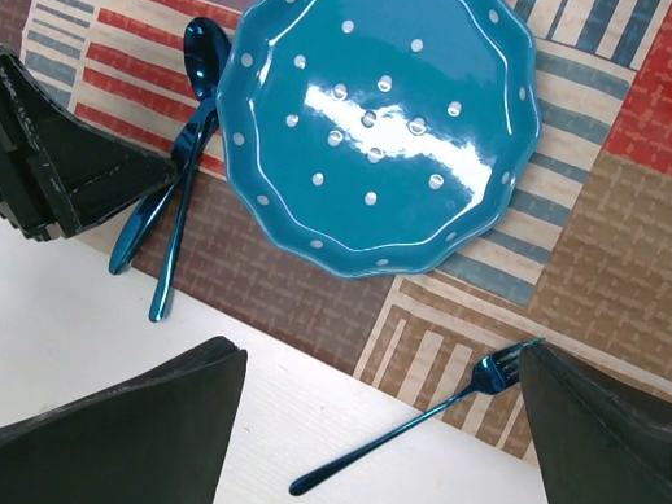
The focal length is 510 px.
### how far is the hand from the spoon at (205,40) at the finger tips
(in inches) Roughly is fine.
11 inches

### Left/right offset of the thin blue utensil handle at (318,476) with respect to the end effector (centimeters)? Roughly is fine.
left 5 centimeters

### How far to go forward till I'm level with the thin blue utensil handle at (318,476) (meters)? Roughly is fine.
0.05 meters

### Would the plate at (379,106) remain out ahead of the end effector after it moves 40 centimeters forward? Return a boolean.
false

